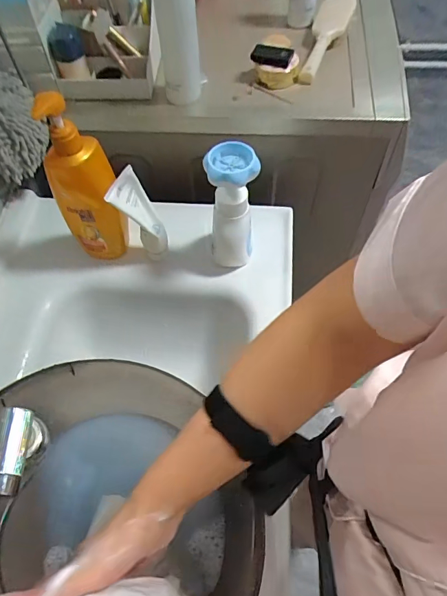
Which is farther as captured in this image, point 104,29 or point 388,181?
point 388,181

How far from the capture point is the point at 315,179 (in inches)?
31.46

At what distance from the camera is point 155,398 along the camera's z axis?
0.583 meters

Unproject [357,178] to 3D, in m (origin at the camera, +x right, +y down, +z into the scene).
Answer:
(0.243, -0.217, 0.789)

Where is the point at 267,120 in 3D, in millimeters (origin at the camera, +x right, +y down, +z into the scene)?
(68, -282, 687)

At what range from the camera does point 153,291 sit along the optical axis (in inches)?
26.40

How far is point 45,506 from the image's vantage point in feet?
1.756

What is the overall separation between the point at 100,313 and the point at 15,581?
383 millimetres

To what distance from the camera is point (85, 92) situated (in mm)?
677

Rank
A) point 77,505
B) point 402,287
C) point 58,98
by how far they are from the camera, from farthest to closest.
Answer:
point 77,505, point 58,98, point 402,287

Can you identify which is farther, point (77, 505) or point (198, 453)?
point (77, 505)

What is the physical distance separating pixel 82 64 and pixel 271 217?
0.390 metres

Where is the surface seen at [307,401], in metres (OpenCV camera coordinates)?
(0.065, 0.081, 0.322)

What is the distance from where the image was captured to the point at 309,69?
71.4 cm

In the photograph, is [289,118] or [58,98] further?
[289,118]

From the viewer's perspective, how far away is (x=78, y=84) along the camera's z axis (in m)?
0.671

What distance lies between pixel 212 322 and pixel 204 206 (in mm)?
208

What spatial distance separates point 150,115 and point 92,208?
20.9 cm

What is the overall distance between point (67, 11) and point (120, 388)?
1.974 ft

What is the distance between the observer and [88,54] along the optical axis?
68.5cm

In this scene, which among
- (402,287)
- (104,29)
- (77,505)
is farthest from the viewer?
(104,29)

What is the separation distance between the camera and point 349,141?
714 mm

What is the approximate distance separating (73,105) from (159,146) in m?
0.150
